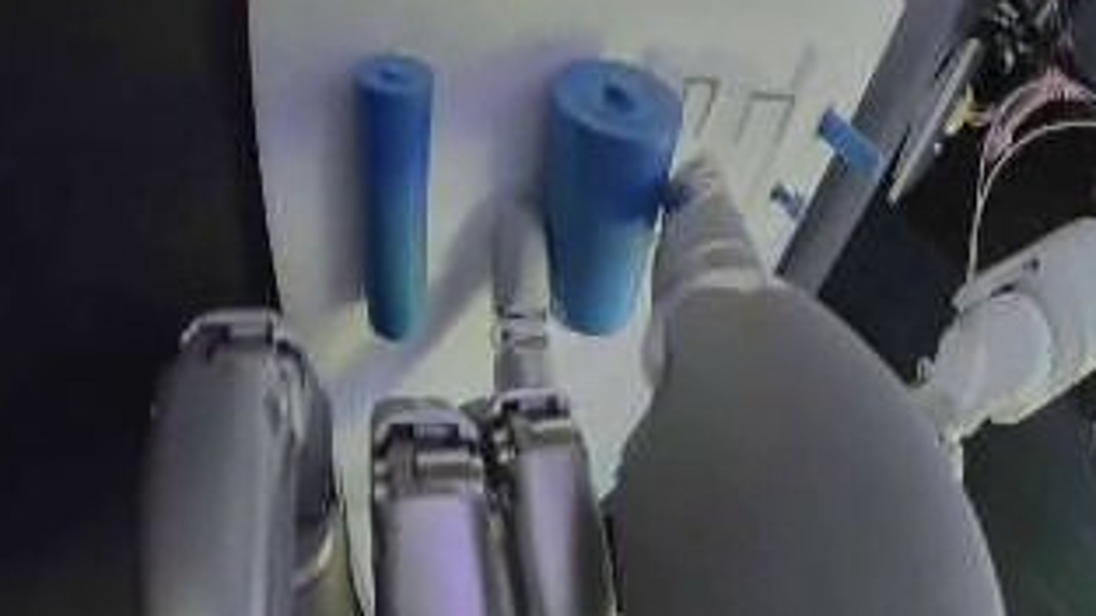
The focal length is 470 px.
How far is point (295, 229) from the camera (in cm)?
8.3
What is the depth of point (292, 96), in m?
0.068
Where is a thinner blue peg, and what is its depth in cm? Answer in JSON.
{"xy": [397, 190], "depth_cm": 8.0}
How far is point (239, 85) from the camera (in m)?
0.061
